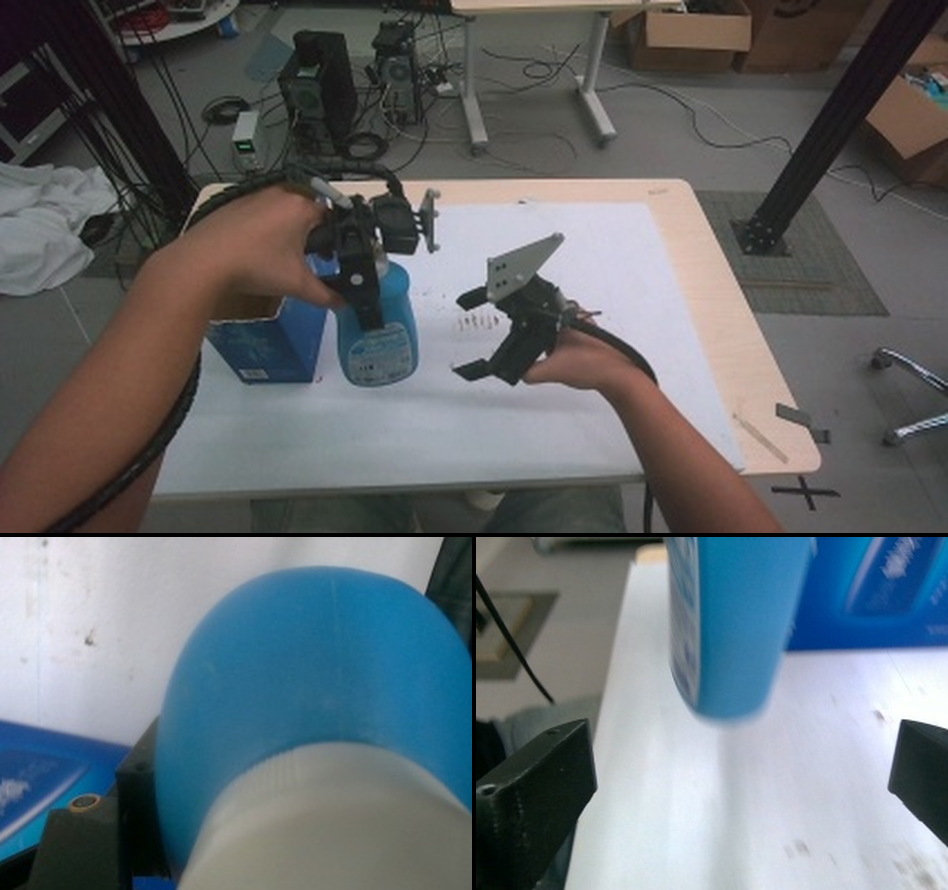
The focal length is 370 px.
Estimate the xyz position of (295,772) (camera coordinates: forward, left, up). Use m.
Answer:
(0.068, -0.011, -0.011)

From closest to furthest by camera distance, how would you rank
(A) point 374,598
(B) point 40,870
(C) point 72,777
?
(B) point 40,870
(A) point 374,598
(C) point 72,777

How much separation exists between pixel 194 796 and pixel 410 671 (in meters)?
0.056

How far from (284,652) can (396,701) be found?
0.027 meters

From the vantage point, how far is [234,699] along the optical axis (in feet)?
0.272

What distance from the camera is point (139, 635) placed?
0.304 metres

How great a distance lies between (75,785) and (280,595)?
22.3 centimetres

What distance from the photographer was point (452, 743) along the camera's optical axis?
7.8 cm

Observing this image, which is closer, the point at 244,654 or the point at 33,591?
the point at 244,654

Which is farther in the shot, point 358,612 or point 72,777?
point 72,777

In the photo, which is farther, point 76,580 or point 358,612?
point 76,580

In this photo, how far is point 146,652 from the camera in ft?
1.012

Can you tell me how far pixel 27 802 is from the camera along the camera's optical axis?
9.18 inches

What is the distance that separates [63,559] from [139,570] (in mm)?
57

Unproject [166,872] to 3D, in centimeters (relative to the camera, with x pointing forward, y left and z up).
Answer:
(9.5, 1.8, -4.1)

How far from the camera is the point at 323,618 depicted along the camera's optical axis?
8.5 cm

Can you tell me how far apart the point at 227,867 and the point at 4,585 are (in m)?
0.322

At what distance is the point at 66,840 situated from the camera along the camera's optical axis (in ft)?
0.246

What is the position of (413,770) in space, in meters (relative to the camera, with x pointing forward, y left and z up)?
(0.068, -0.034, -0.011)

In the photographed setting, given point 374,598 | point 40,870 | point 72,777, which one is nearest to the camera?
point 40,870

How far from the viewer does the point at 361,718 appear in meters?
0.076

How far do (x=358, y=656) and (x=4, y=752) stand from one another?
286mm

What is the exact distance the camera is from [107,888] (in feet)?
0.208
